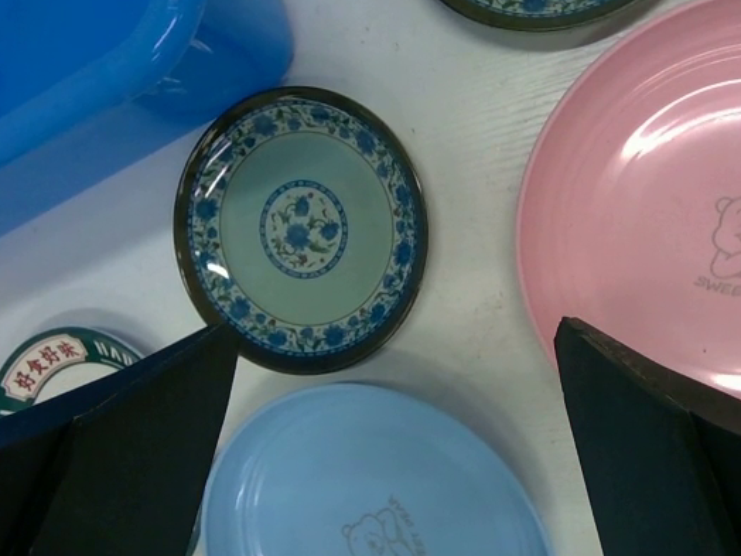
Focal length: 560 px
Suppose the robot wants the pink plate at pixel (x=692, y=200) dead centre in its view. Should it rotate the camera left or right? right
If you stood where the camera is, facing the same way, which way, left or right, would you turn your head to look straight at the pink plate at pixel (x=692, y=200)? right
